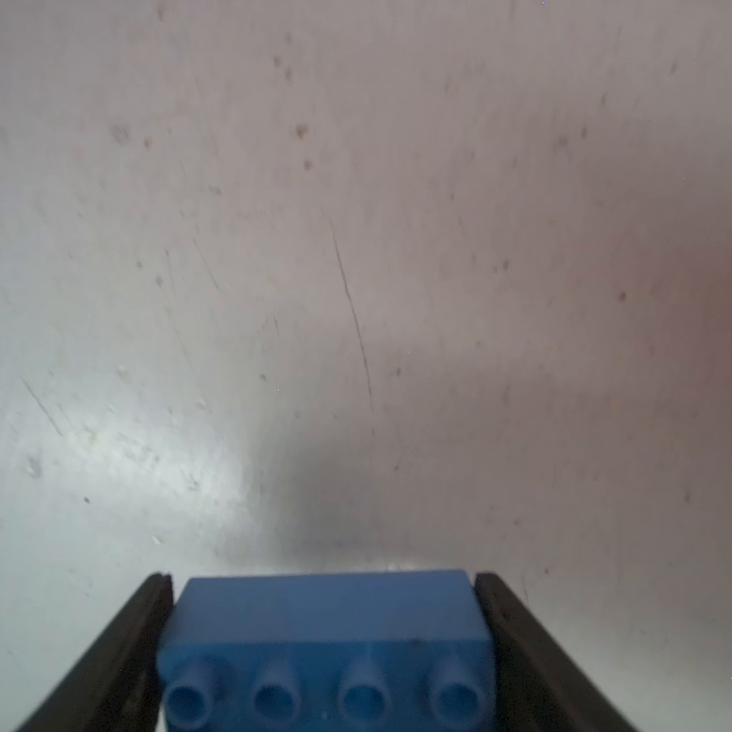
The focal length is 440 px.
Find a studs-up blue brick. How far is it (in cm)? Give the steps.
Position in the image: (320, 657)
Edges: (157, 656), (493, 656)
Apparent size = 493 - 157 = 336 px
True size: about 6.2 cm
Depth = focal length * true size / apparent size = 440 * 6.2 / 336 = 8.1 cm
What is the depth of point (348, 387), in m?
0.14
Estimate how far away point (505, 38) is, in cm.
12.9
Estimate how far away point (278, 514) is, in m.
0.14
